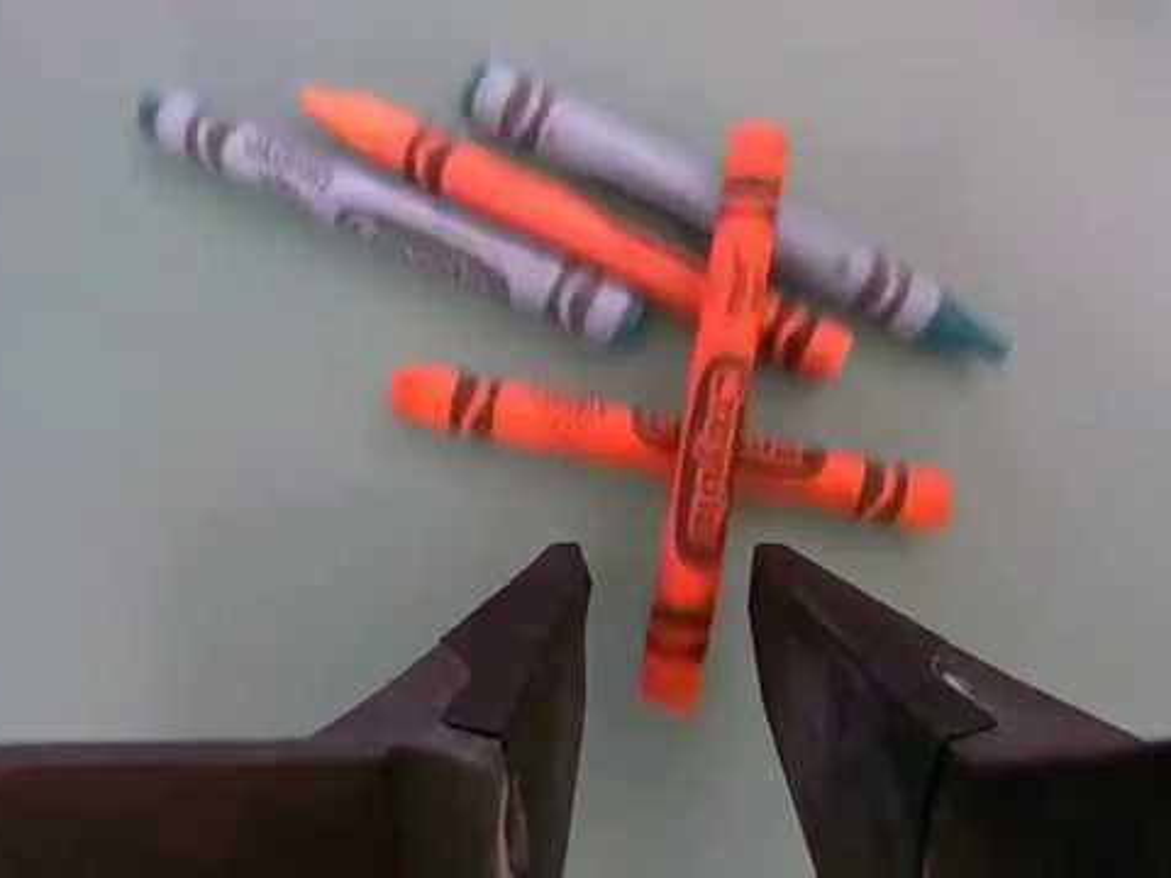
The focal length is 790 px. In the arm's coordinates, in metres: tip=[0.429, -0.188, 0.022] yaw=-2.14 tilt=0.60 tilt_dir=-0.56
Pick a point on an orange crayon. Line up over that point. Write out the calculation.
Orange crayon: at (698, 464)
Where the gripper would land: (668, 581)
Error right in the picture ~ 0.004 m
Error up in the picture ~ 0.016 m
Picture right, in the arm's axes = (cos(yaw), sin(yaw)) = (cos(-2.14), sin(-2.14)) = (-0.539, -0.842)
Picture up, in the arm's axes = (-sin(yaw), cos(yaw)) = (0.842, -0.539)
Move = error right * picture right + error up * picture up = 0.004 * (-0.539, -0.842) + 0.016 * (0.842, -0.539) = (0.011, -0.012) m
Target = tip + move = (0.429, -0.188) + (0.011, -0.012) = (0.440, -0.200) m
Length of the move = sqrt(0.011**2 + (-0.012)**2) = 0.016 m
Already lined up (within 0.02 m)? 0.016 < 0.02, so yes
